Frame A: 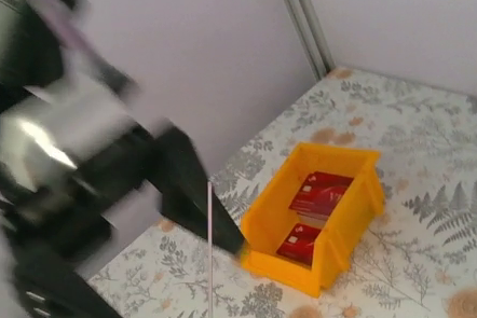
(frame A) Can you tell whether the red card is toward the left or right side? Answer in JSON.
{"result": "right"}
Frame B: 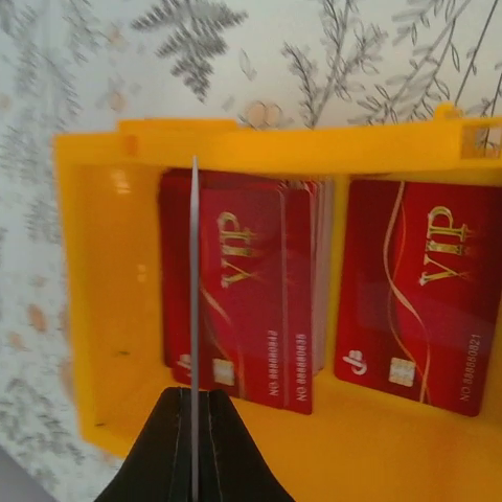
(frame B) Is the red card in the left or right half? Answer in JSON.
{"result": "right"}
